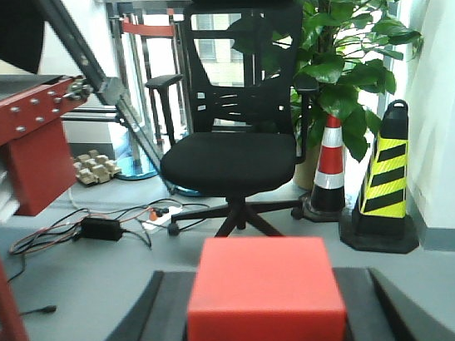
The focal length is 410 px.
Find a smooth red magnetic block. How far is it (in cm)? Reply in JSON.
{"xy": [268, 313], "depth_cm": 8.1}
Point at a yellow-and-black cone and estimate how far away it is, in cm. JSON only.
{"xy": [323, 206], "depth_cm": 201.2}
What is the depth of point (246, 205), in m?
1.78
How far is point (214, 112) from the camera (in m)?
1.85
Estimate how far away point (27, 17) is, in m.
1.21
